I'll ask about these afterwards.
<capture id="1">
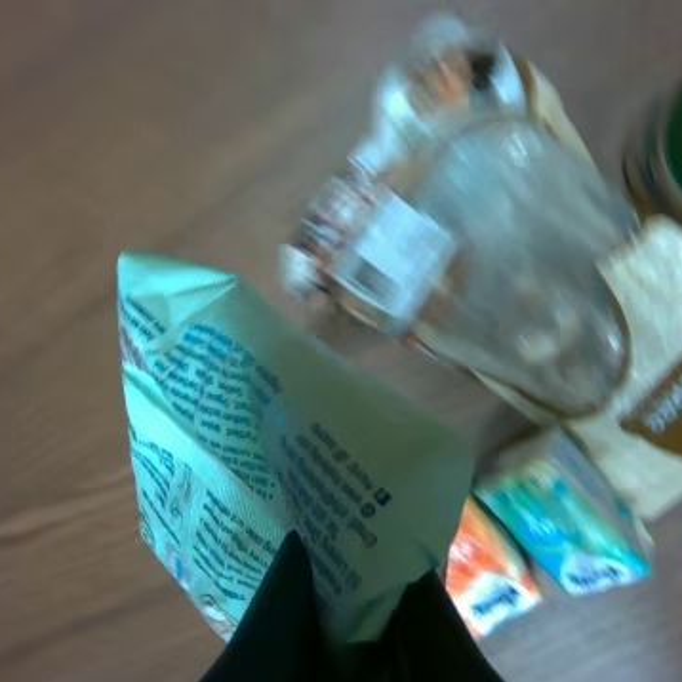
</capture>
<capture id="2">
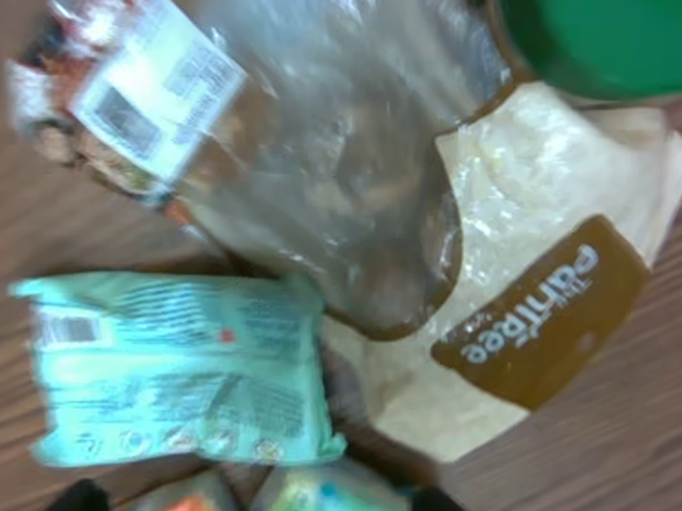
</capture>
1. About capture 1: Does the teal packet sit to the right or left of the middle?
Right
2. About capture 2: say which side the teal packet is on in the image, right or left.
Left
